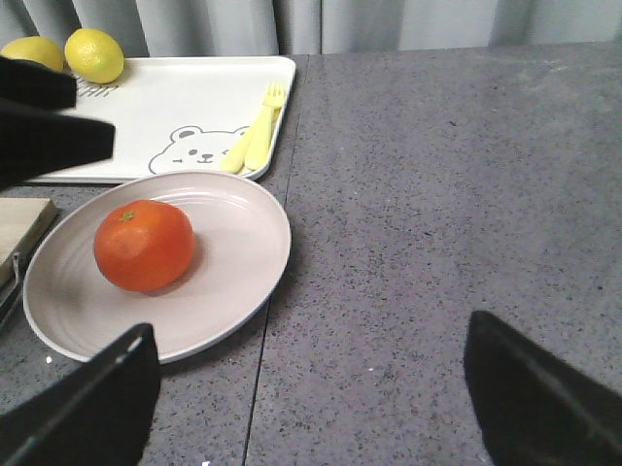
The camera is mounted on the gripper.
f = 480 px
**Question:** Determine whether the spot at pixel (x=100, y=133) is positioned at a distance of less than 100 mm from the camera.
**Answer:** no

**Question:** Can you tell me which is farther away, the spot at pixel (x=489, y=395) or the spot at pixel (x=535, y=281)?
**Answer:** the spot at pixel (x=535, y=281)

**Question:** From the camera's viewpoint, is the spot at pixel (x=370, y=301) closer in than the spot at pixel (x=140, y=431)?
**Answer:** no

